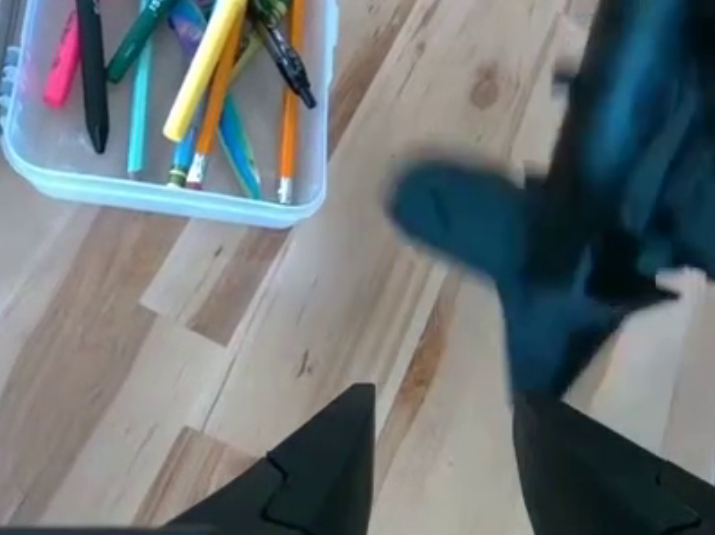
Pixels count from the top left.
Pick the item nearer the photo's right edge: the yellow marker at pixel (211, 69) or the black pen at pixel (92, 69)? Format: JSON -> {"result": "the yellow marker"}
If a tool sweeps the orange pencil at pixel (288, 140) leftward in the camera image, does the orange pencil at pixel (288, 140) get closer to the black pen at pixel (92, 69)? Format: JSON -> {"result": "yes"}
Answer true or false: in the wrist camera view, the gripper is to the left of the yellow marker at pixel (211, 69). Format: JSON -> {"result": "false"}
